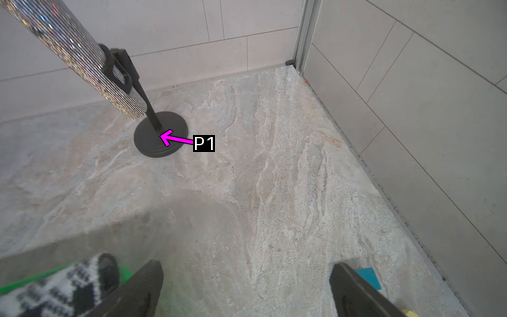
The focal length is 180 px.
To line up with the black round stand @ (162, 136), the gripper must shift left.
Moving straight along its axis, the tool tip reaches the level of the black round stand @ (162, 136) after 0.297m.
